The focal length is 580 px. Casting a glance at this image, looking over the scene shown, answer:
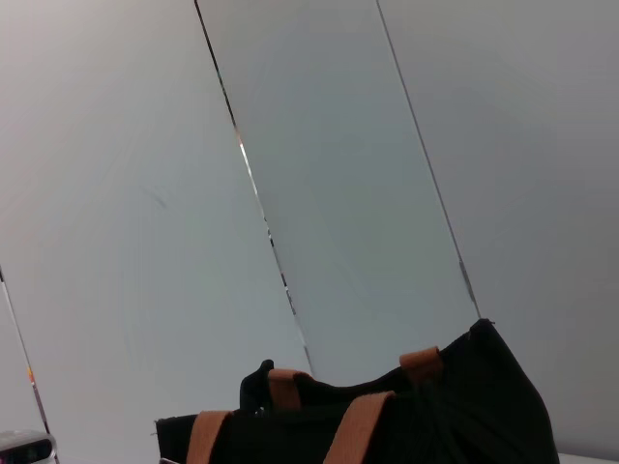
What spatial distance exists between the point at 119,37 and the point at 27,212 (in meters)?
0.310

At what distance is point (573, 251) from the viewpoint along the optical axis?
0.564 metres

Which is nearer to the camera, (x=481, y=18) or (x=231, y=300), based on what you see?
(x=481, y=18)

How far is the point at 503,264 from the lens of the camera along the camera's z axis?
24.78 inches

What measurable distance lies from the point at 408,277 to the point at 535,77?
0.294 m

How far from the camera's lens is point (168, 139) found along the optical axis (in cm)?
93.3

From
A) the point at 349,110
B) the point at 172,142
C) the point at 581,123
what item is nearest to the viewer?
the point at 581,123

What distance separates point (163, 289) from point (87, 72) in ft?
1.144

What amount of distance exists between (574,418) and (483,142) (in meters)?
0.301

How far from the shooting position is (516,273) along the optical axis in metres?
0.619

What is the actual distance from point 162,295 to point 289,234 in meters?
0.217

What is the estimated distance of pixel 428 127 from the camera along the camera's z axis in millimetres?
664

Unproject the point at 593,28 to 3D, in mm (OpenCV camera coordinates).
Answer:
(235, -174, 500)

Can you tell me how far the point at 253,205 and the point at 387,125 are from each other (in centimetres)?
34.1

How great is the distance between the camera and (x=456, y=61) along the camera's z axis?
2.019 ft

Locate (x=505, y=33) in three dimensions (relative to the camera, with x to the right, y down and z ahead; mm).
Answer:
(181, -192, 565)

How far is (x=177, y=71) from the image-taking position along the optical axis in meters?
0.958

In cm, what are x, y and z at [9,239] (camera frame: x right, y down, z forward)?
(-41.9, 0.8, 80.8)

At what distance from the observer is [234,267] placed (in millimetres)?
951

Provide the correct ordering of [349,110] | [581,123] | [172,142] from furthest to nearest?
1. [172,142]
2. [349,110]
3. [581,123]

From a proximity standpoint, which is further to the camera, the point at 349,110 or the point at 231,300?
the point at 231,300

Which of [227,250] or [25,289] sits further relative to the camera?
[227,250]

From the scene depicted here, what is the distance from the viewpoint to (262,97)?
905 mm
